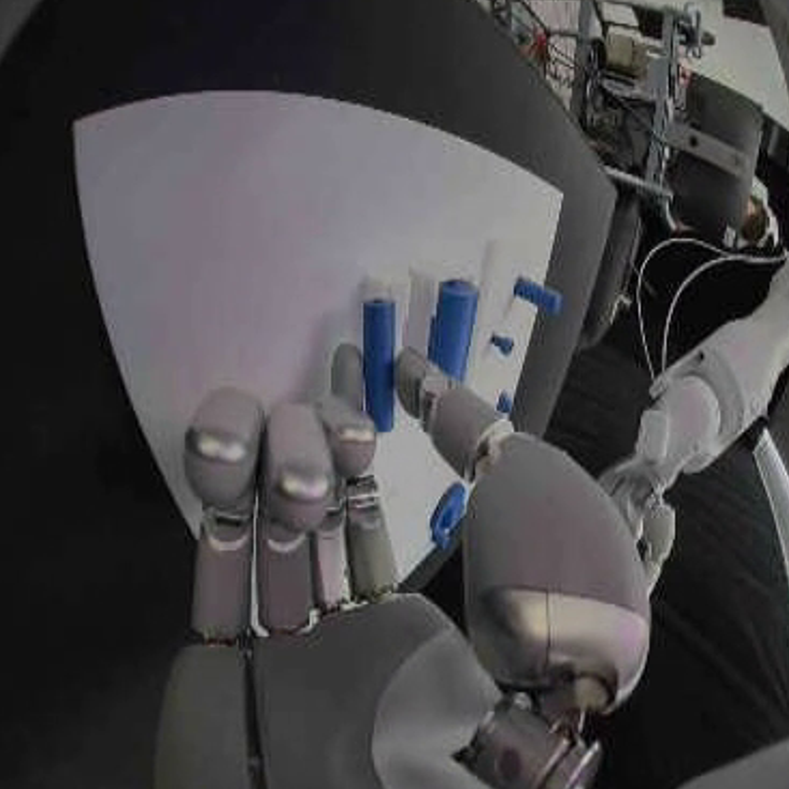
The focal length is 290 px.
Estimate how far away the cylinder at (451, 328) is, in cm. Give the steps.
True size: about 2.2 cm
Edges: (433, 325), (471, 332)
Size in the image = sqrt((471 - 433)^2 + (332 - 325)^2) = 39 px
Distance = focal length * true size / size in the image = 290 * 2.2 / 39 = 16.4 cm
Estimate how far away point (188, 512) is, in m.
0.12
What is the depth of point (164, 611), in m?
0.13
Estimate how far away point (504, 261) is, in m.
0.21
